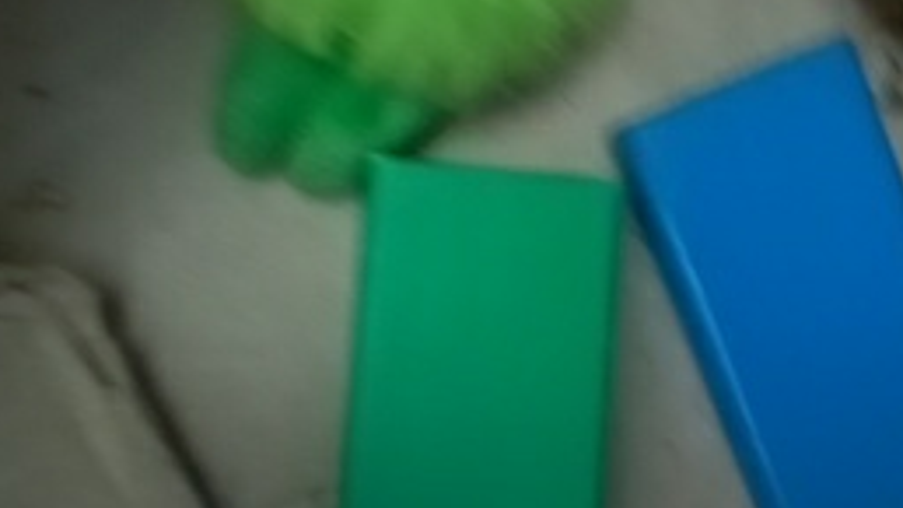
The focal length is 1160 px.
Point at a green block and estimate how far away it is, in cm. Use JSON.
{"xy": [488, 296], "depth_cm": 12.9}
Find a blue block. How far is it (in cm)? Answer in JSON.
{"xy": [768, 183], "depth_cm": 13.4}
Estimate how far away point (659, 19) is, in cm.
14.4
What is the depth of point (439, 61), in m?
0.118
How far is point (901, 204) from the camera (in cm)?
13.5
